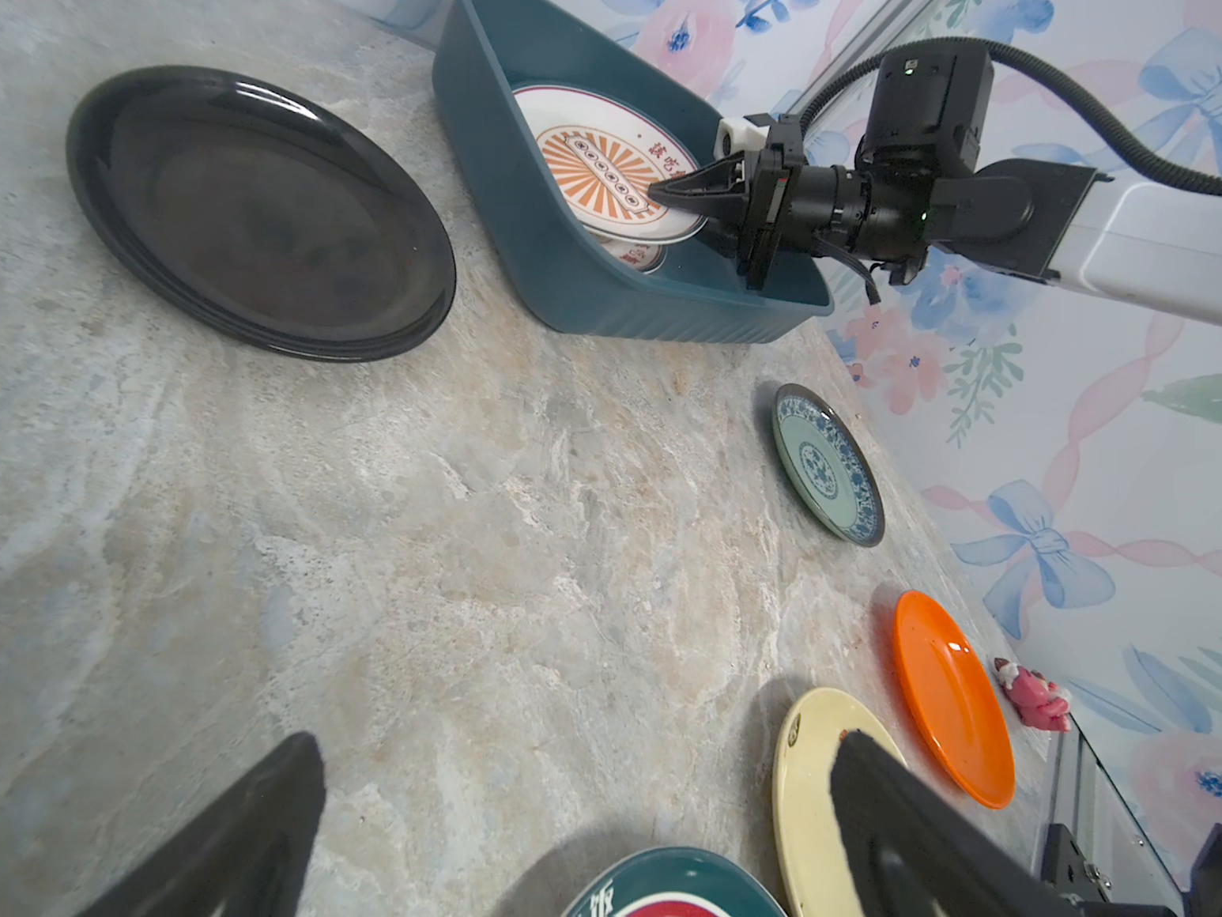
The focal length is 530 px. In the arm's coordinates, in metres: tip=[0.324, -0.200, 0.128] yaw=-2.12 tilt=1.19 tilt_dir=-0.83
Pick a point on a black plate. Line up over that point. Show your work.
Black plate: at (245, 200)
Where the gripper would land: (380, 804)
Error right in the image ≈ -0.113 m
Error up in the image ≈ 0.212 m
Image right, in the arm's axes = (cos(yaw), sin(yaw)) = (cos(-2.12), sin(-2.12)) = (-0.522, -0.853)
Image up, in the arm's axes = (-sin(yaw), cos(yaw)) = (0.853, -0.522)
Move = error right · image right + error up · image up = -0.113 · (-0.522, -0.853) + 0.212 · (0.853, -0.522) = (0.240, -0.014) m
Target = tip + move = (0.324, -0.200) + (0.240, -0.014) = (0.564, -0.214) m
Distance to move = √(0.240² + (-0.014)²) = 0.240 m
Lined up to begin with (within 0.02 m)? 0.240 ≥ 0.02, so no
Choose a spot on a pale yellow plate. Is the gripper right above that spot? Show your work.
Pale yellow plate: at (825, 714)
Where the gripper would land: (380, 804)
Error right in the image ≈ 0.254 m
Error up in the image ≈ 0.053 m
Image right, in the arm's axes = (cos(yaw), sin(yaw)) = (cos(-2.12), sin(-2.12)) = (-0.522, -0.853)
Image up, in the arm's axes = (-sin(yaw), cos(yaw)) = (0.853, -0.522)
Move = error right · image right + error up · image up = 0.254 · (-0.522, -0.853) + 0.053 · (0.853, -0.522) = (-0.087, -0.244) m
Target = tip + move = (0.324, -0.200) + (-0.087, -0.244) = (0.237, -0.444) m
Distance to move = √((-0.087)² + (-0.244)²) = 0.259 m
Lined up (within 0.02 m)? 0.259 ≥ 0.02, so no
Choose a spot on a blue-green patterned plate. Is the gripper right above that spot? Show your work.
Blue-green patterned plate: at (835, 487)
Where the gripper would land: (380, 804)
Error right in the image ≈ 0.358 m
Error up in the image ≈ 0.244 m
Image right, in the arm's axes = (cos(yaw), sin(yaw)) = (cos(-2.12), sin(-2.12)) = (-0.522, -0.853)
Image up, in the arm's axes = (-sin(yaw), cos(yaw)) = (0.853, -0.522)
Move = error right · image right + error up · image up = 0.358 · (-0.522, -0.853) + 0.244 · (0.853, -0.522) = (0.021, -0.433) m
Target = tip + move = (0.324, -0.200) + (0.021, -0.433) = (0.345, -0.633) m
Distance to move = √(0.021² + (-0.433)²) = 0.434 m
Lined up (within 0.02 m)? 0.434 ≥ 0.02, so no
